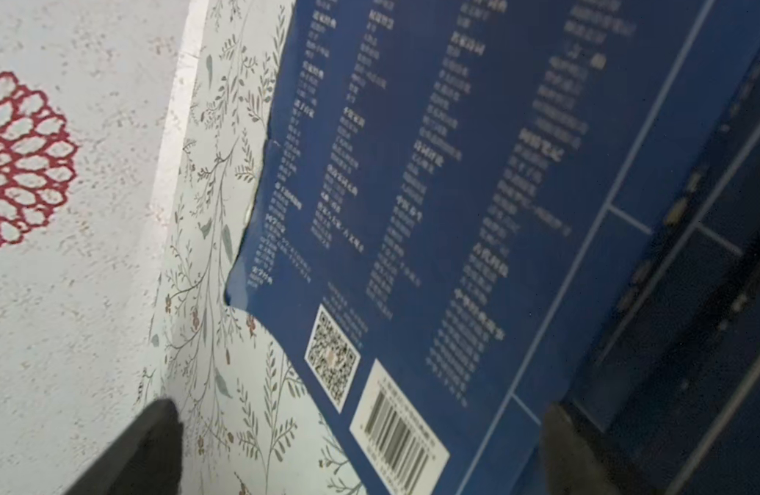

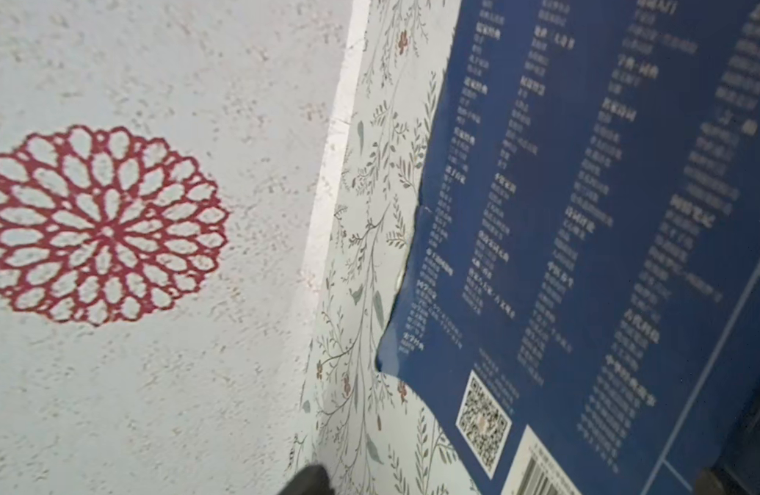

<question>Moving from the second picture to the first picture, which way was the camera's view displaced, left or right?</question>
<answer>Right</answer>
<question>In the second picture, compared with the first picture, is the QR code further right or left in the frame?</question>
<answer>Right</answer>
